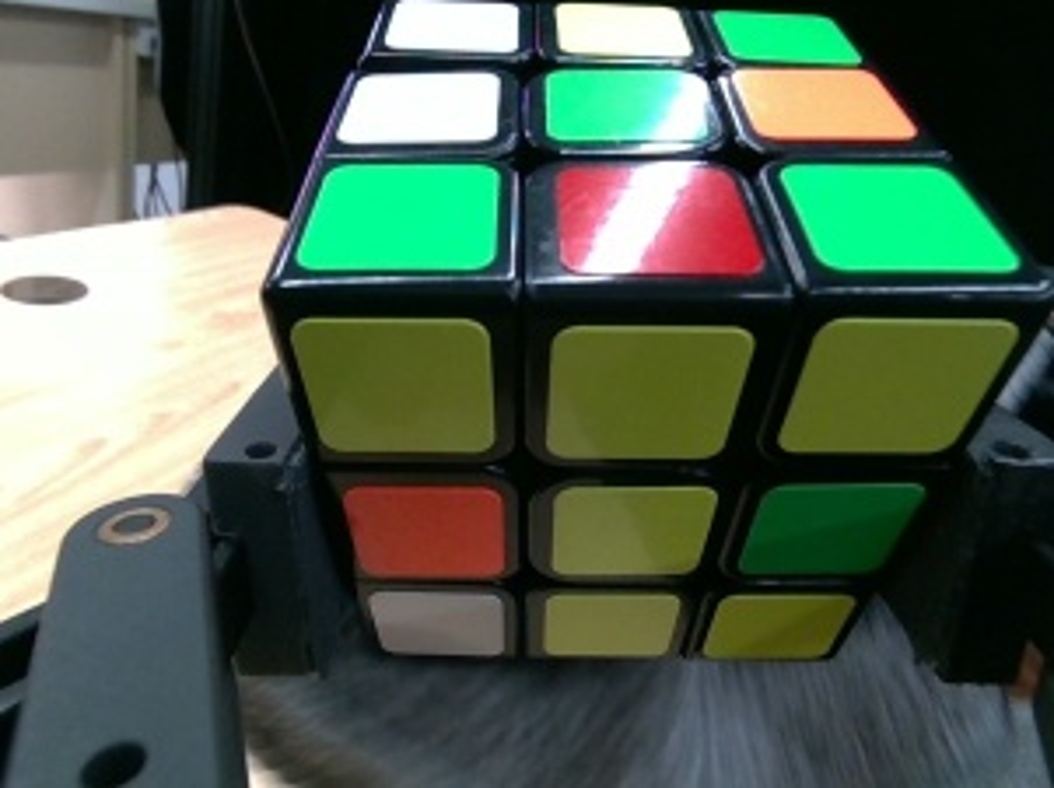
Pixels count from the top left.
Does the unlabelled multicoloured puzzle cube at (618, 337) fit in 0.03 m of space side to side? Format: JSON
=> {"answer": false}
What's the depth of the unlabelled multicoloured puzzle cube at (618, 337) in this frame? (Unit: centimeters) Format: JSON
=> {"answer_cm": 6.5}
